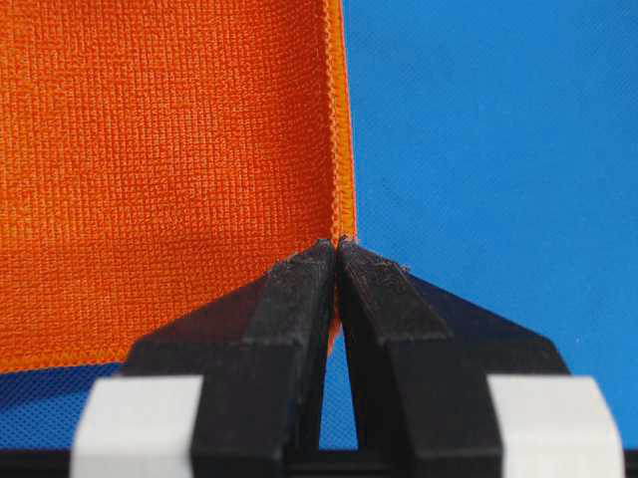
Prompt: What's the straight distance from point (x=517, y=265) over to point (x=153, y=193) in inches? A rough figure will do. Don't use digits.
Response: five inches

Prompt: Which lies at a shorter distance from the camera: point (x=19, y=288) or point (x=517, y=265)?
Response: point (x=19, y=288)

Prompt: point (x=188, y=188) vs point (x=595, y=88), which is further away
Response: point (x=595, y=88)

Prompt: How far from the camera would you say point (x=164, y=36) is in inches? A rough figure will do. Don't use digits.
Response: eight inches

Prompt: Depth reading at point (x=153, y=193) in inches? A rough figure will do. Don't use digits.
Response: seven inches

Prompt: Where along the depth axis is point (x=497, y=273), counting from the camera in inches? A rough figure will do. Don't use digits.
Response: nine inches

